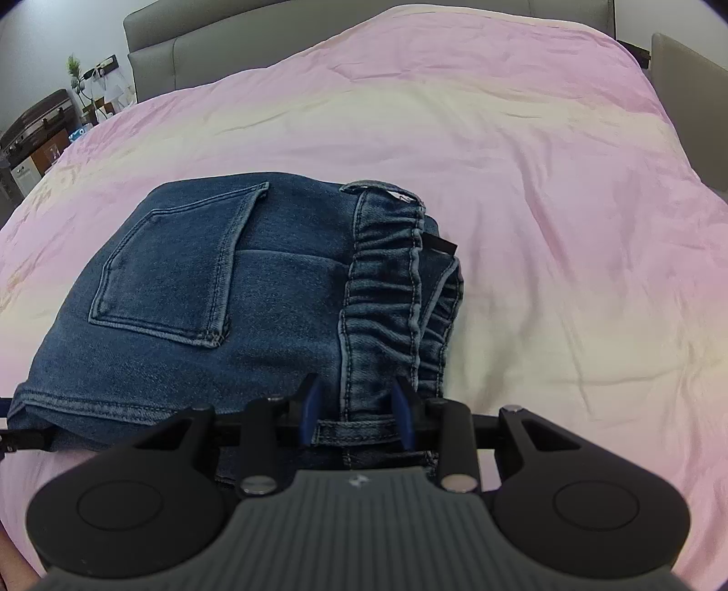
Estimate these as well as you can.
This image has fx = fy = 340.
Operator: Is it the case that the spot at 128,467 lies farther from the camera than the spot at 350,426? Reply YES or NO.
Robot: NO
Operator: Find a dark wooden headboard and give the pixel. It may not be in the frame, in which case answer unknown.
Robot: unknown
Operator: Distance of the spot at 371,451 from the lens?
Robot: Around 123 millimeters
